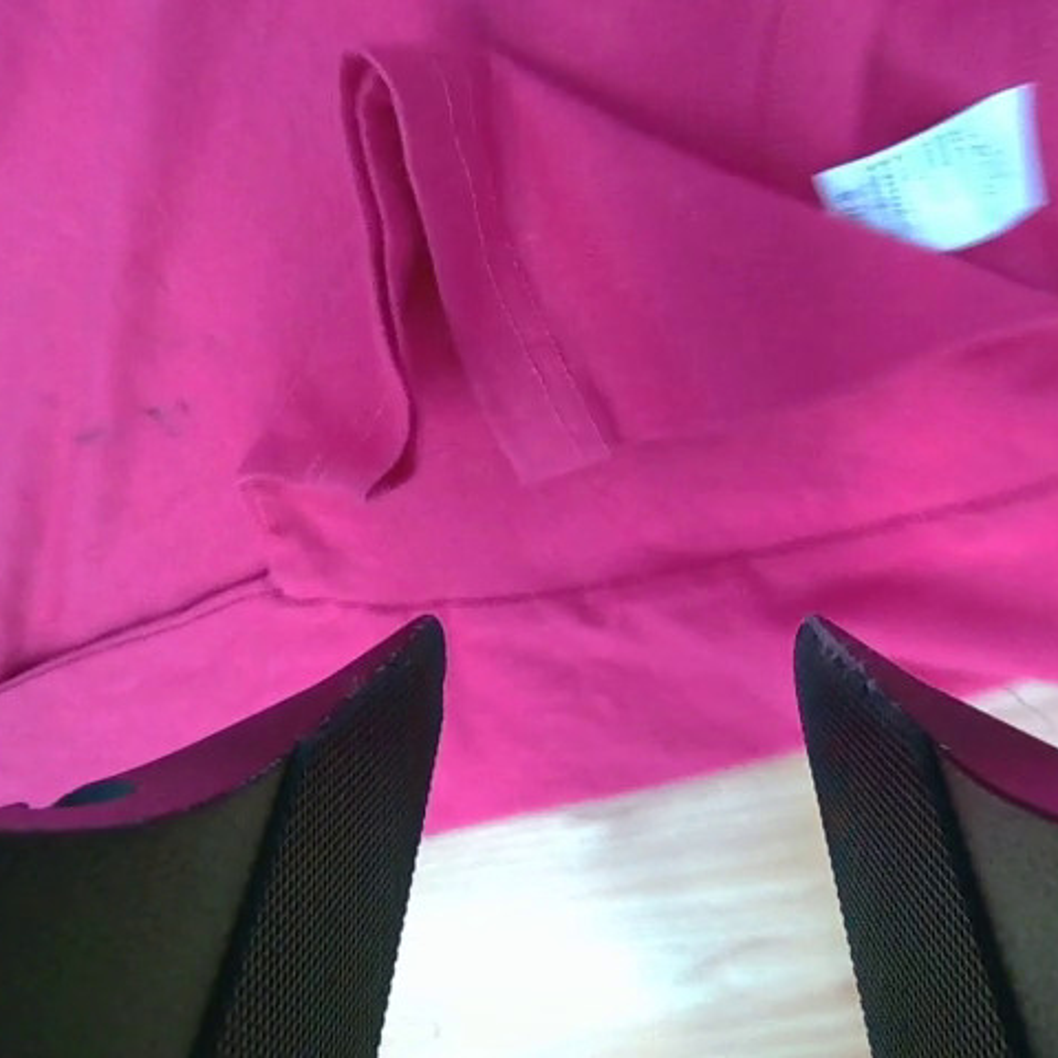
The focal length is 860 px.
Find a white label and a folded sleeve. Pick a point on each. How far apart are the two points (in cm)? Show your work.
White label: pixel (935, 166), depth ≈ 16.6 cm
Folded sleeve: pixel (508, 289), depth ≈ 19.2 cm
Offset across the image ≈ 8.9 cm
Depth offset = 19.2 - 16.6 = 2.6 cm
Distance = √(offset across the image² + depth offset²) = √(8.9² + 2.6²) = 9.3 cm
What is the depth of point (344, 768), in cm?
9.6
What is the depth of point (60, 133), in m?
0.19
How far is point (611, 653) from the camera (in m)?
0.23
